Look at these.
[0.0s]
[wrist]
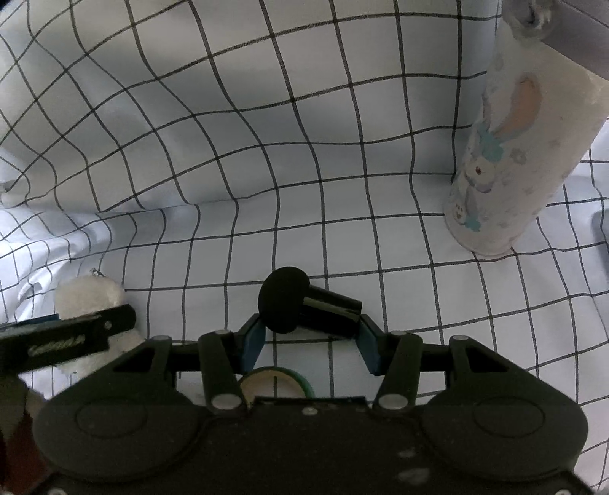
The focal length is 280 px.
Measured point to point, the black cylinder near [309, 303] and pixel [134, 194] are 18 centimetres apart.
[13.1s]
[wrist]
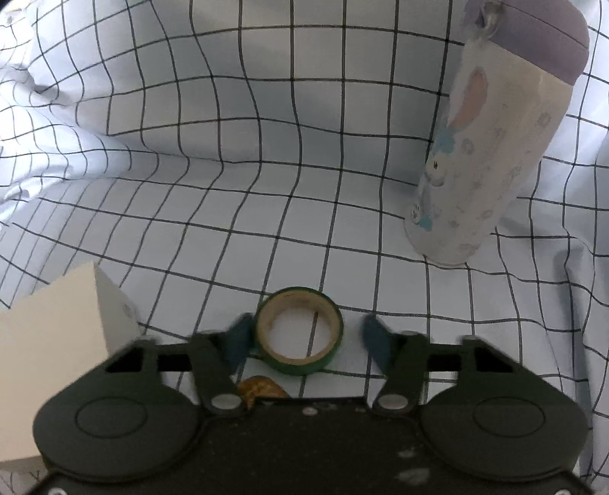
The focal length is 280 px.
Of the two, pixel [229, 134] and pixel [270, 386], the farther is pixel [229, 134].
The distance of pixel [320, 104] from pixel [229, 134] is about 7 centimetres.
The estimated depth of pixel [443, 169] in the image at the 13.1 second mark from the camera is 16 centimetres.
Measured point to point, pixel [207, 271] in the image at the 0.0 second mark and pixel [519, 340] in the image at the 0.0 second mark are 24 centimetres apart.
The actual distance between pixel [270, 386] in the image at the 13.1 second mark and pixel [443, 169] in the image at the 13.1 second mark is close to 16 centimetres.
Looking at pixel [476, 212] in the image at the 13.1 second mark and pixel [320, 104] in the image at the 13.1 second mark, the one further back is pixel [320, 104] in the image at the 13.1 second mark.
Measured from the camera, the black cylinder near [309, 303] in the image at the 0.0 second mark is 14 centimetres away.
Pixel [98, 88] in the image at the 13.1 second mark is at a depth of 15 centimetres.
